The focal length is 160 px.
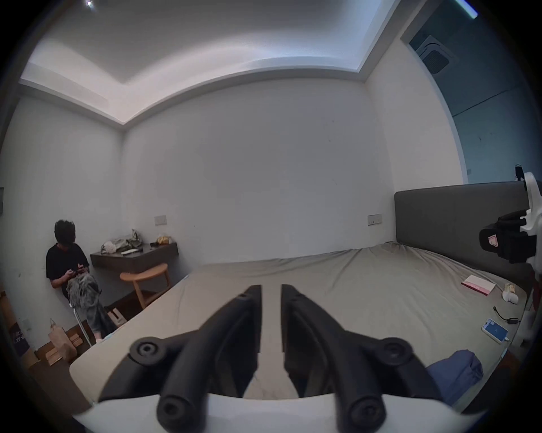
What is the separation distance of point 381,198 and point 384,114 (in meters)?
0.906

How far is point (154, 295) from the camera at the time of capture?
1005 mm

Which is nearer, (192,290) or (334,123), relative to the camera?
(192,290)

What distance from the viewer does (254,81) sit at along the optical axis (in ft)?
4.314

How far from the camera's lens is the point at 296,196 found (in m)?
1.387

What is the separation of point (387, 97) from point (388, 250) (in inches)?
59.23

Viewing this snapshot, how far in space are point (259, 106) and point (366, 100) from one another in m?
1.200

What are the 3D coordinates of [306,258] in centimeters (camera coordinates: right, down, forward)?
(31.3, 36.2, 135.3)

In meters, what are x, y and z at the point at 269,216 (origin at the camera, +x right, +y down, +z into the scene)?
(-0.013, -0.009, 1.411)

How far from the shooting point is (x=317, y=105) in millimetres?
1314

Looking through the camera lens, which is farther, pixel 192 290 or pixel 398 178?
pixel 398 178

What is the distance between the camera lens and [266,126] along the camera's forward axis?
4.465ft

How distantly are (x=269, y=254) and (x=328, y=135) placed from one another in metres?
1.255

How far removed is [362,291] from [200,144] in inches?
70.11

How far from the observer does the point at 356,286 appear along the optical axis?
0.755 metres

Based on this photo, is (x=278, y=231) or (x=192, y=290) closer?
(x=192, y=290)

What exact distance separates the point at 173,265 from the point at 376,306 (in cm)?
182.3

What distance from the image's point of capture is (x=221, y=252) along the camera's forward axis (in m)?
1.457

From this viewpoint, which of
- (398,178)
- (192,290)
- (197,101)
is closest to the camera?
(192,290)

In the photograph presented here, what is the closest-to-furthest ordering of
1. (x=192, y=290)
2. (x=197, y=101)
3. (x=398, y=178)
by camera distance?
(x=192, y=290) < (x=398, y=178) < (x=197, y=101)

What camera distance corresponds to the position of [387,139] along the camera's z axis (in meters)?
1.248

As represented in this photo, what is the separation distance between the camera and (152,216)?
148.0 cm

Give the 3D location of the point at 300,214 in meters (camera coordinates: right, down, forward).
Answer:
(0.260, -0.019, 1.395)
